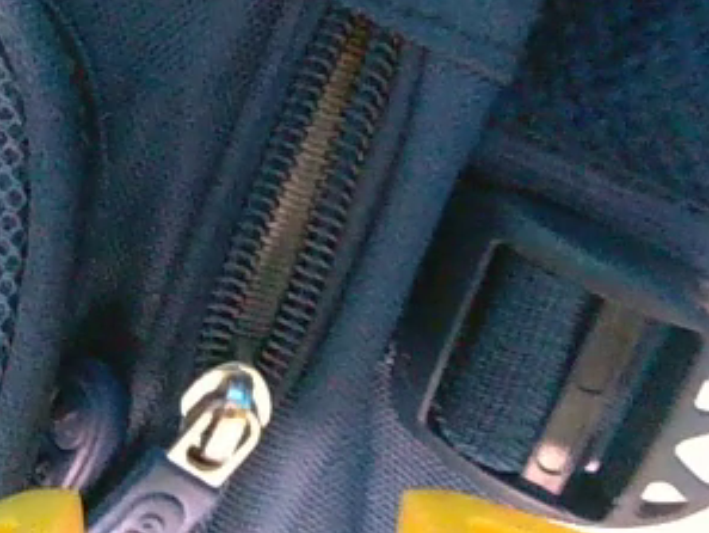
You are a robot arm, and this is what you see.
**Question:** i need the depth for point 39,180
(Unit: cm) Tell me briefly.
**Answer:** About 9.8 centimetres.

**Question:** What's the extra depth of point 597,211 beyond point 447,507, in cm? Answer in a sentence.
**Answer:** It's 3.2 centimetres deeper.

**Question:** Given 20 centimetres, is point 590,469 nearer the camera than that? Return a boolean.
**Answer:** True

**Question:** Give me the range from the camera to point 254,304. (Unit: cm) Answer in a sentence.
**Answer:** I'd estimate 11.4 centimetres.

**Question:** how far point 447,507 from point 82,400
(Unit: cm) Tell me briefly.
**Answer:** About 4.8 centimetres, straight-line.

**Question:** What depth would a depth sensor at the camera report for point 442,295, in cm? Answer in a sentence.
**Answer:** I'd estimate 11.7 centimetres.

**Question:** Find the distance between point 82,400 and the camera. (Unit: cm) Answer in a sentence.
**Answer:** It's about 11.2 centimetres away.

